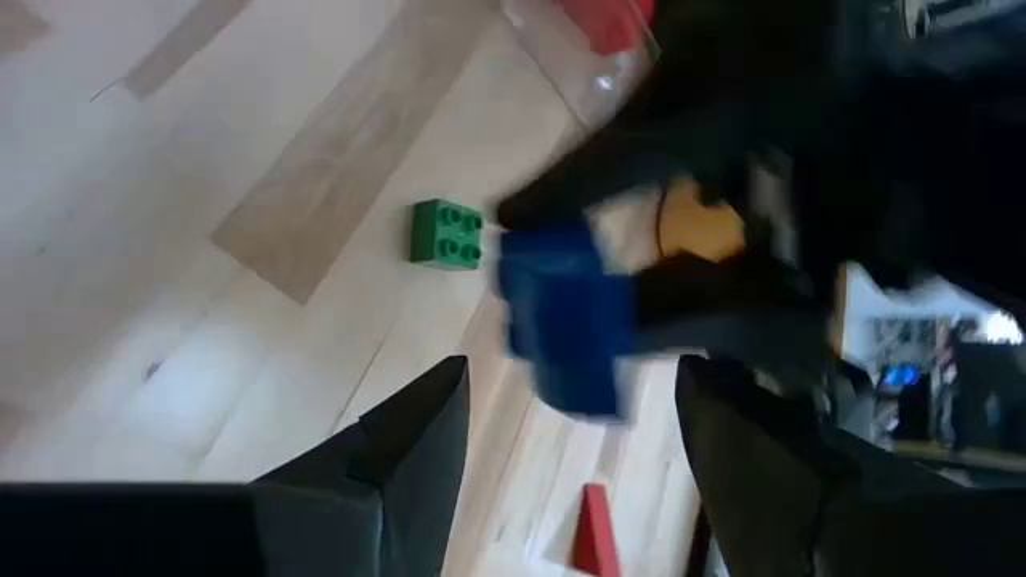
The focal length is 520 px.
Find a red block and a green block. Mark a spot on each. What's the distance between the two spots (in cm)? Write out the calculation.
Red block: at (597, 537), depth: about 37.3 cm
Green block: at (446, 223), depth: about 26.4 cm
Difference in the image plane: about 23.1 cm
Depth difference = 37.3 - 26.4 = 10.9 cm
Distance = sqrt(difference in the image plane^2 + depth difference^2) = sqrt(23.1^2 + 10.9^2) = 25.5 cm
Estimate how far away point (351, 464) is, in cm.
6.4
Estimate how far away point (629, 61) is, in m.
0.474
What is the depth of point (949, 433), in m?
2.575
